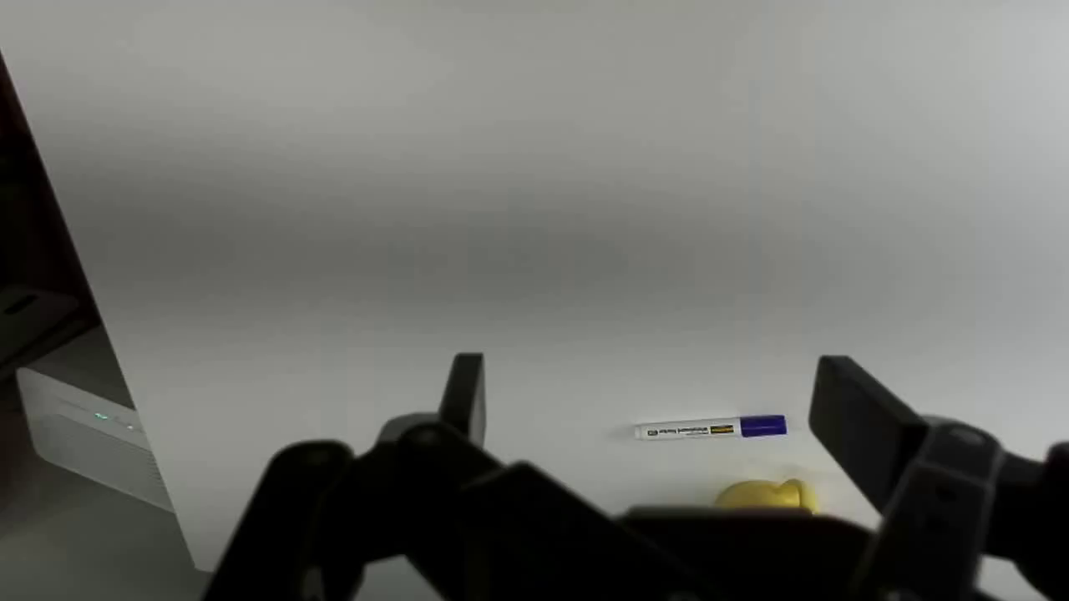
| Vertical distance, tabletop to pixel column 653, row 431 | 0.0 centimeters. |
